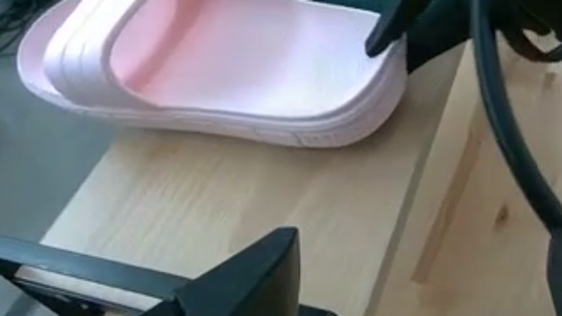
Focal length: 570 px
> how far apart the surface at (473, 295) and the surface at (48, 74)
29.1 cm
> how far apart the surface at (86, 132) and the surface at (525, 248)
198.3 cm
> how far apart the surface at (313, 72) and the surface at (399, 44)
5.0 cm
